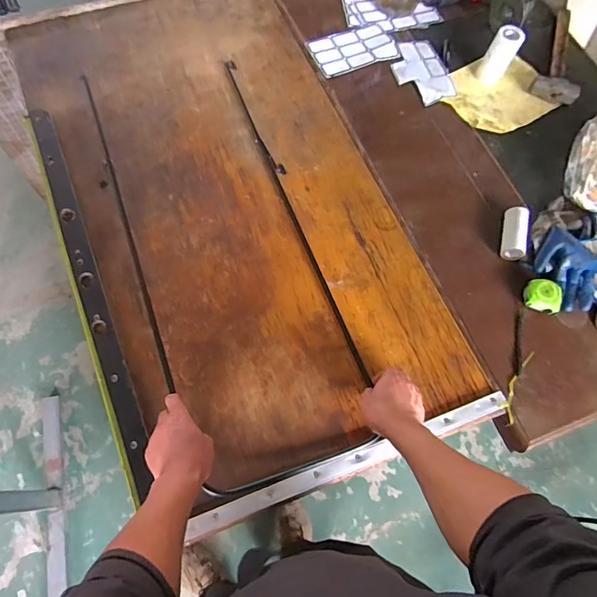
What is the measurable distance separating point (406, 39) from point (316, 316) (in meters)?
0.768

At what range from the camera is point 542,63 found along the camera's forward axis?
125.1 cm

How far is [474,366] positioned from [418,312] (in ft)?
0.446

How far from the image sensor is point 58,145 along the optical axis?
0.861 m

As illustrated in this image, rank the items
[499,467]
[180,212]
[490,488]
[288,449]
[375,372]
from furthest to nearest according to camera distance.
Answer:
[499,467] → [180,212] → [375,372] → [288,449] → [490,488]

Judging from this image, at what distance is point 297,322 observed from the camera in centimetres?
79.2

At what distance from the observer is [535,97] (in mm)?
1093

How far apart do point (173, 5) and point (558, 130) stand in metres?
0.949

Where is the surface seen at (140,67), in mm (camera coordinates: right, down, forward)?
(-367, -522, 1005)

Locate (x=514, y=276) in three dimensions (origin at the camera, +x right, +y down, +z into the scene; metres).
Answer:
(0.408, -0.034, 0.878)

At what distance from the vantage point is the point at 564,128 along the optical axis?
42.14 inches

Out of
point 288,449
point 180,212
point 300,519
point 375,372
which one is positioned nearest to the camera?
point 288,449

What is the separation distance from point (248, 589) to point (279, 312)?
0.474m

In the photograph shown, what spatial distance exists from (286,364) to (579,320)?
0.558m

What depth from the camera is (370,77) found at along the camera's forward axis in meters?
1.072

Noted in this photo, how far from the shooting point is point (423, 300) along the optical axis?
83.9 cm

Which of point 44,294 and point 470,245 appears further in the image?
point 44,294

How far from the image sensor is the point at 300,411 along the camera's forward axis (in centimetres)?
72.7

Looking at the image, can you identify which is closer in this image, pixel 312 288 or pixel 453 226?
pixel 312 288

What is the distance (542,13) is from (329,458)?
1298 millimetres

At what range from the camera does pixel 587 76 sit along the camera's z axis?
3.730ft

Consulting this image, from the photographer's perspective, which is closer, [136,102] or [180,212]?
[180,212]

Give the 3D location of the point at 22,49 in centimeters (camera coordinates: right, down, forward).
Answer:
(-62.6, -55.7, 96.7)
